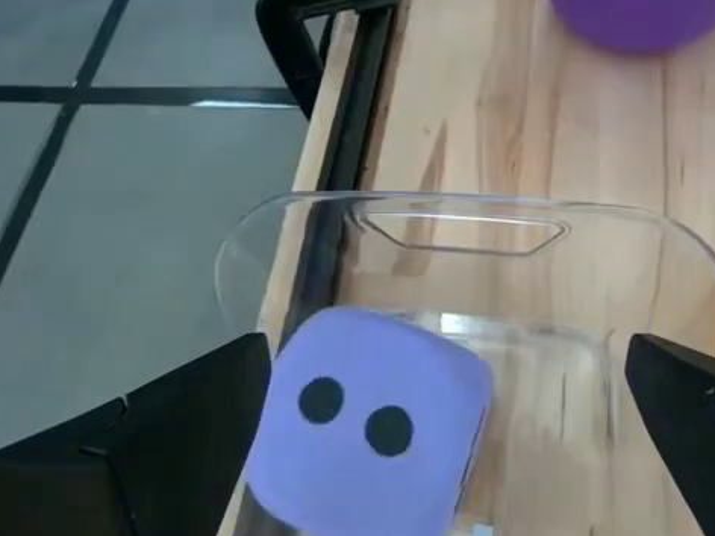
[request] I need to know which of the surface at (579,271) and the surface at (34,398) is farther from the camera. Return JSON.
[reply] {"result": "surface at (34,398)"}
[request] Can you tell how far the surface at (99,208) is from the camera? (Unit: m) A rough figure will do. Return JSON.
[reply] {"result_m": 1.5}
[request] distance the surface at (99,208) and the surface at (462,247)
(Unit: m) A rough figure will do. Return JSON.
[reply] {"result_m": 1.5}
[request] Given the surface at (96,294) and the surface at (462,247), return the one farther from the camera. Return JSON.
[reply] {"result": "surface at (96,294)"}
